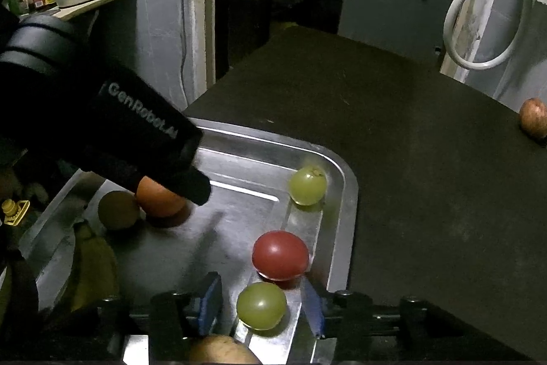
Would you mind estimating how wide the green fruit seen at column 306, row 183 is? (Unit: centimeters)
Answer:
2.7 centimeters
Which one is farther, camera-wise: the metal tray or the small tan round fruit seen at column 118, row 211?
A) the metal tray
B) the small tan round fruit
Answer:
A
